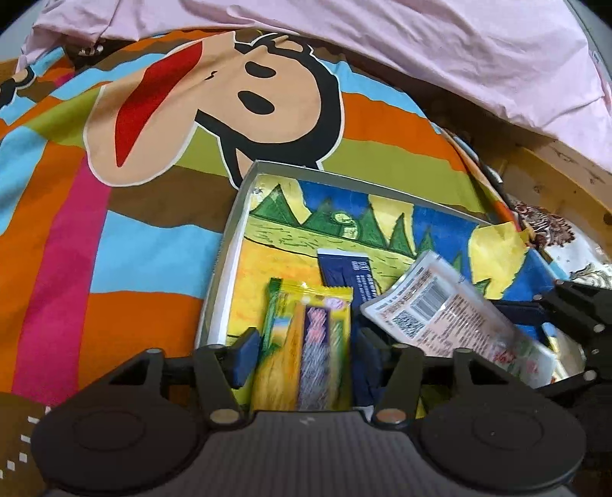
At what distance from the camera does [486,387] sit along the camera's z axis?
0.063m

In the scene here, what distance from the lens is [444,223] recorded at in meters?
0.306

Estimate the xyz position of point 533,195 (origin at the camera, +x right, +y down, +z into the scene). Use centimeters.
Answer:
(52.0, -16.1, 48.8)

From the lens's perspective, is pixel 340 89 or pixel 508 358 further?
pixel 340 89

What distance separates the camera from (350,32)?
0.372 meters

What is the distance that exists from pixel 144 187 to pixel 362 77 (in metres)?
0.375

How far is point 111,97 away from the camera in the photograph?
17.5 centimetres

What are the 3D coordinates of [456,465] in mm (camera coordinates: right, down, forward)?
(27, 37, 37)

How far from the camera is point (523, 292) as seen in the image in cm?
27.4

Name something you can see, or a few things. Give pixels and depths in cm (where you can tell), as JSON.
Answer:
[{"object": "yellow biscuit packet", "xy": [306, 344], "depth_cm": 15.0}, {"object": "pink-and-white pouch", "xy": [432, 310]}, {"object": "shallow grey-rimmed box", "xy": [233, 237], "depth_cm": 20.4}, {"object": "dark blue packet", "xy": [344, 268], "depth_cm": 23.0}, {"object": "striped blanket", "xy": [115, 191], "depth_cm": 17.9}]

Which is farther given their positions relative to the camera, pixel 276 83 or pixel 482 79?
pixel 482 79

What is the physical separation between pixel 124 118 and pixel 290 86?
0.216m

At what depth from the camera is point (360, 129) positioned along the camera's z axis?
33.7 centimetres

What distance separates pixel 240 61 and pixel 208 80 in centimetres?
6.6

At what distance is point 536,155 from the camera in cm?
46.0

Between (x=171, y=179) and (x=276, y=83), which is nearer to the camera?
(x=171, y=179)

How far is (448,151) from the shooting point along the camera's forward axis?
1.304 ft

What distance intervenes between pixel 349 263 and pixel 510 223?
0.251m
